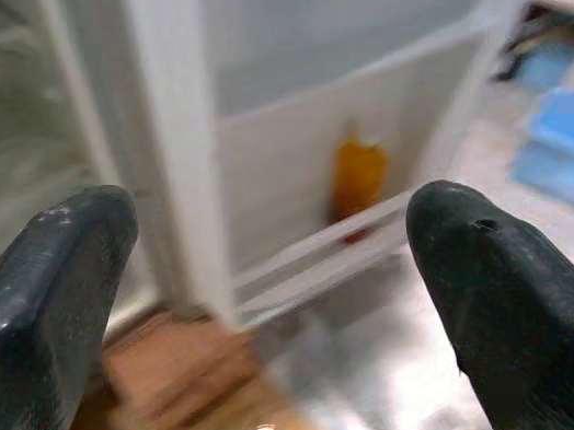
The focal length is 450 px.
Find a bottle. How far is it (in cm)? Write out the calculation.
Location: (359, 164)
Endpoints: (334, 172), (384, 176)
Apparent size = sqrt((384 - 334)^2 + (176 - 172)^2) = 50 px
True size ≈ 6.8 cm
Distance from the camera = focal length * true size / apparent size = 450 * 6.8 / 50 = 61.2 cm
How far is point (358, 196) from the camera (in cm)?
59.8
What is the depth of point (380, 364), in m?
0.845
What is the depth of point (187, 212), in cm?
44.4
